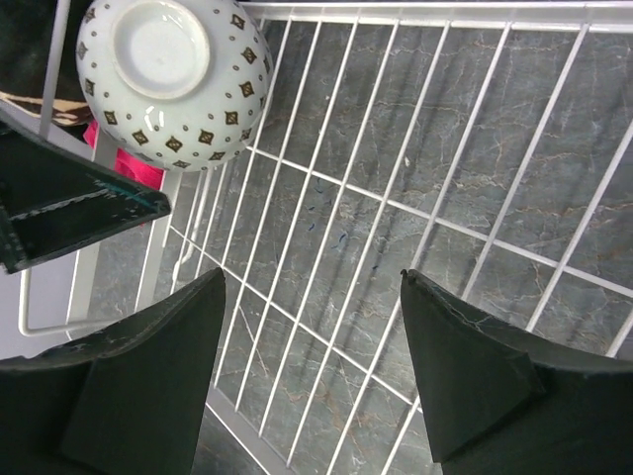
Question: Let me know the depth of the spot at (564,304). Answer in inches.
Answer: around 7.0 inches

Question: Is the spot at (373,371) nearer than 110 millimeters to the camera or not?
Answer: no

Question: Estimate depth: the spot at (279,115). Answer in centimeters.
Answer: around 29.9 centimeters

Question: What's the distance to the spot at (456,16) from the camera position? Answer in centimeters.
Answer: around 21.1 centimeters

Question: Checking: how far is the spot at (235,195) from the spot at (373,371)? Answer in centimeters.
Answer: around 18.3 centimeters

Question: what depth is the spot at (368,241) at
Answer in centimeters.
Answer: around 24.7 centimeters

